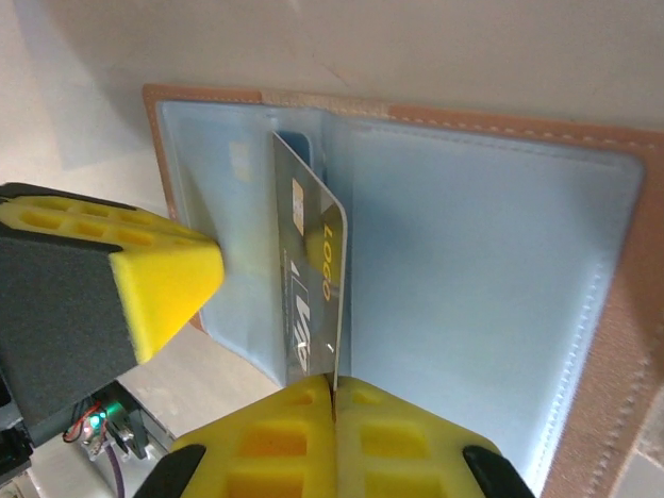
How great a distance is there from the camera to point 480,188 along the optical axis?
8.3 centimetres

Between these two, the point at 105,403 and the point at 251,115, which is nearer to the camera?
the point at 251,115

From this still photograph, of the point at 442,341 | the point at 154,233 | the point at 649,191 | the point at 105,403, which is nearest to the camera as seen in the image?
the point at 649,191

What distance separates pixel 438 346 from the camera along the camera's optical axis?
0.101m

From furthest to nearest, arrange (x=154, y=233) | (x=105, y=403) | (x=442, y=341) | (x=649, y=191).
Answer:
(x=105, y=403) > (x=154, y=233) > (x=442, y=341) > (x=649, y=191)

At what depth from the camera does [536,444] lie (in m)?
0.089

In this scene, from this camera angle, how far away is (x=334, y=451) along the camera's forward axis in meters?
0.061

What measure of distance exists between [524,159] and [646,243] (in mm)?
24

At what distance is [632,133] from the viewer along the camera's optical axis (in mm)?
66

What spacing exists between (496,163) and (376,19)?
0.039 metres

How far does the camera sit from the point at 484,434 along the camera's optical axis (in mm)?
99

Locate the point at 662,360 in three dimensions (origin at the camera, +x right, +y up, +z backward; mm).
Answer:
(55, -18, -69)

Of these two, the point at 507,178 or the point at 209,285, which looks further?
the point at 209,285

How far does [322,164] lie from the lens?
0.353 ft

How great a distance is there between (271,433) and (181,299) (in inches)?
2.73

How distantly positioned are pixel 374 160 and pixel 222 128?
0.165 ft

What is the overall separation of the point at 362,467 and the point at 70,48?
0.213m

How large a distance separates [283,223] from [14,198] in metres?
0.084

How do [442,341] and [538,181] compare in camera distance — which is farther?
[442,341]

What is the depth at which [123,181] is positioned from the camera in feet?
0.651

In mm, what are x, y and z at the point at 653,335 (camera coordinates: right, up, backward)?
(53, -14, -68)

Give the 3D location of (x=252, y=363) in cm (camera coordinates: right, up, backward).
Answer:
(-3.1, -4.5, -16.3)

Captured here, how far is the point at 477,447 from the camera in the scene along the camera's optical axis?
0.062 meters
